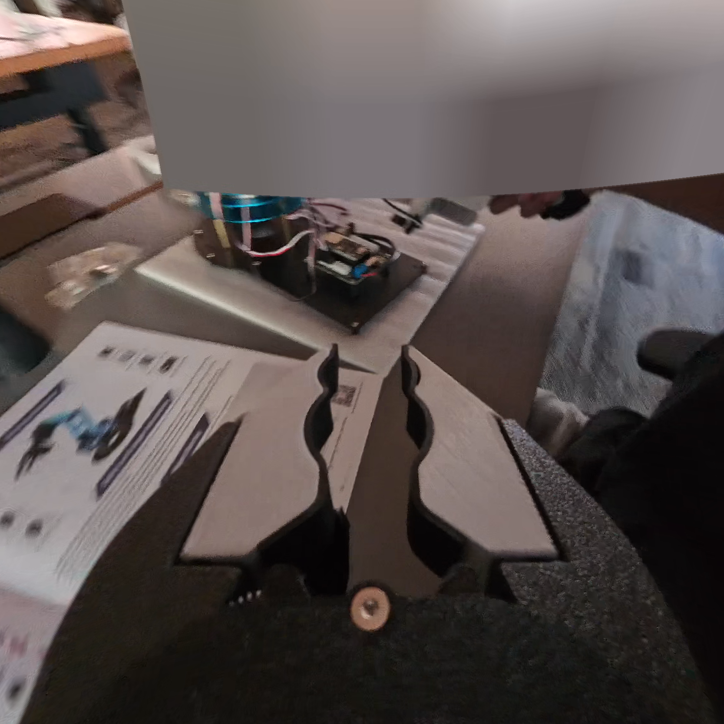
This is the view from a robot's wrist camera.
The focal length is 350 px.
Out of the spot at (352, 386) and the spot at (585, 565), which one is the farther away?
Answer:
The spot at (352, 386) sits farther back.
Out of the spot at (233, 530) and the spot at (487, 381), which one is the farther away?
Answer:
The spot at (487, 381) sits farther back.
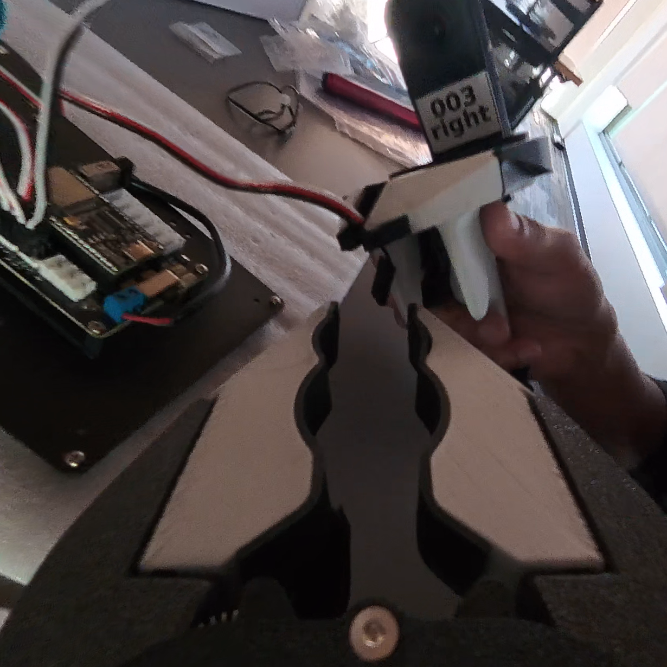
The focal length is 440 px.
Out of the spot at (17, 272) and the spot at (96, 110), which one is the farther away?
Answer:
The spot at (96, 110) sits farther back.
Out of the spot at (594, 148) and the spot at (50, 303), which one is the farther away?
Answer:
The spot at (594, 148) sits farther back.
